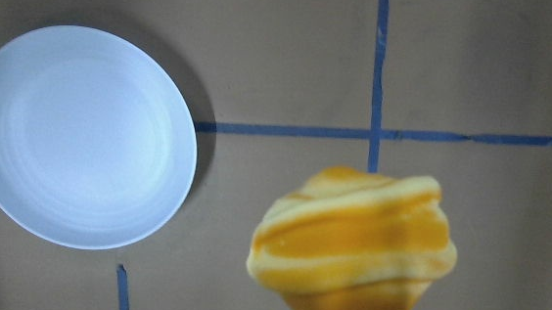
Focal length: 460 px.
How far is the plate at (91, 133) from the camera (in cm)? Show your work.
Actual span ~ 20.2 cm
Edges: (97, 29), (97, 249)
Span in the image = 249 - 29 = 220 px
Depth = focal length * actual span / span in the image = 460 * 20.2 / 220 = 42.2 cm
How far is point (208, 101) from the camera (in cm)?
42.8
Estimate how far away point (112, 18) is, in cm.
40.5
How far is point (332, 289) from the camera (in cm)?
12.2
